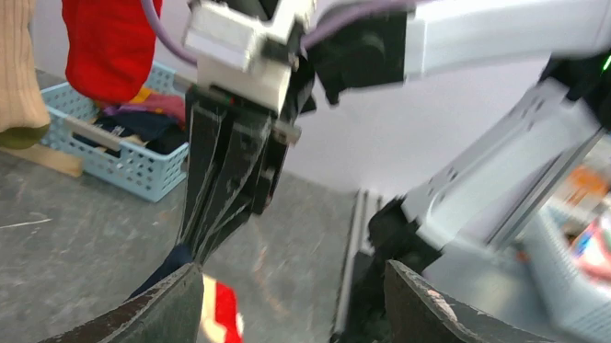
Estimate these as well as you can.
**Hand placement for shoving the dangling sock at pixel x=11, y=106 away from the gripper: left or right side of it, from the camera's view?
A. right
B. left**
A. right

**When the gripper slides sideways to push the dangling sock at pixel x=11, y=106, which side of the gripper leads, left or right, from the camera's view?
A. left
B. right**
A. left

**Which way should the basket at pixel x=144, y=172 slide to get closer to the centre of the photo, right or left?
A. left
B. right**
B. right

